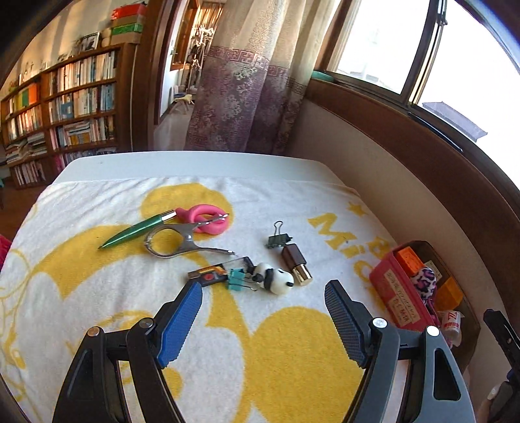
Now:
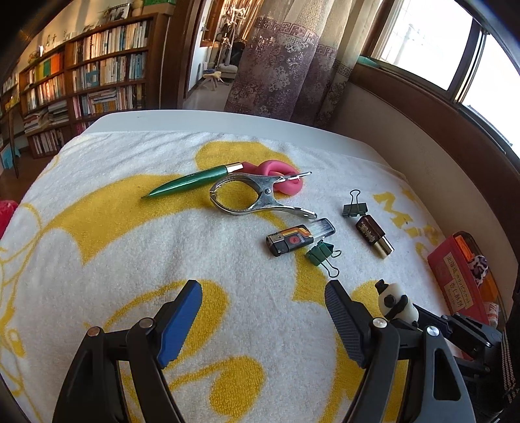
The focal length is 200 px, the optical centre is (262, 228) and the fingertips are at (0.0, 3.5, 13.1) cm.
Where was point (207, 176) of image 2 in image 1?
[146, 226]
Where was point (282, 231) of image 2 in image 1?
[199, 270]
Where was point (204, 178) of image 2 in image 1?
[143, 228]
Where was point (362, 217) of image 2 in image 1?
[284, 247]
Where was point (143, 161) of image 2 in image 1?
[101, 212]
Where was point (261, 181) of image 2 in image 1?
[183, 229]
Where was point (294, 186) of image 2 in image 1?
[219, 226]
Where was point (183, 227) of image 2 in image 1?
[128, 270]
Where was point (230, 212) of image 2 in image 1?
[160, 257]
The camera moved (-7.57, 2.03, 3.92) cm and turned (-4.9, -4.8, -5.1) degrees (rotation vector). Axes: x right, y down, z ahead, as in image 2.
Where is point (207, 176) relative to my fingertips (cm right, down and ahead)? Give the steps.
Match in image 1: (146, 226)
Lens distortion: too large to triangulate
Depth by eye ≈ 21.1 cm
Right of the camera ≈ -6.1 cm
Down from the camera ≈ -5.8 cm
From the fingertips = (right, down, depth) − fingertips = (-6.1, -5.8, 21.1) − (0.0, 3.5, 13.1) = (-6.1, -9.3, 8.0) cm
If I closed now, would that point be between the fingertips? no
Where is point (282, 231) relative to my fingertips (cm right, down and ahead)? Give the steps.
Match in image 1: (199, 270)
Lens distortion: small
Corrected for the turn = (199, 270) rotated by (4.9, 4.8, 5.1) degrees = (215, 247)
Shift in x = 215 − 282 = -67 px
Pixels from centre = 215 − 262 = -47 px
Depth = (focal length × move right − pixels from centre × move ahead) / shift = (200 × (-7.57) − (-47) × 3.92) / (-67) = (-1514 − (-184.24)) / (-67) = -1329.76 / (-67) = 19.8 cm
Right of the camera = (x − centre x) × depth / focal length = (282 − 262) × 19.8 / 200 = 2.0 cm
Down from the camera = (y − centre y) × depth / focal length = (231 − 228) × 19.8 / 200 = 0.3 cm
From the fingertips = (right, down, depth) − fingertips = (2.0, 0.3, 19.8) − (0.0, 3.5, 13.1) = (2.0, -3.2, 6.7) cm
If I closed now, would that point be between the fingertips? no
